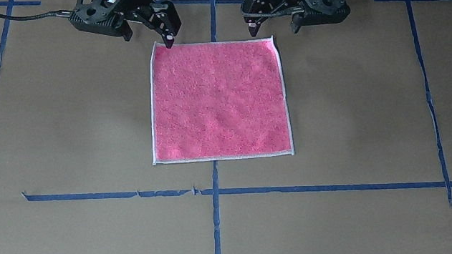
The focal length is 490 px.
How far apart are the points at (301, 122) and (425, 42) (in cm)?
31.2
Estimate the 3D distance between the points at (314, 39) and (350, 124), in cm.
19.1
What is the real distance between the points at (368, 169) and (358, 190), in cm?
4.5
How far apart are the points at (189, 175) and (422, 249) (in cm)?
40.5
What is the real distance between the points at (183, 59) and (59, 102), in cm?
23.6
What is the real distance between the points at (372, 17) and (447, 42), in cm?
15.6
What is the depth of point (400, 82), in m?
0.942
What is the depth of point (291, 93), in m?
0.918
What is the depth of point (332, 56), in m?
0.959
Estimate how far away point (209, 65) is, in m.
0.933
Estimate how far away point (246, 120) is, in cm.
88.8
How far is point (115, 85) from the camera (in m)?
0.913
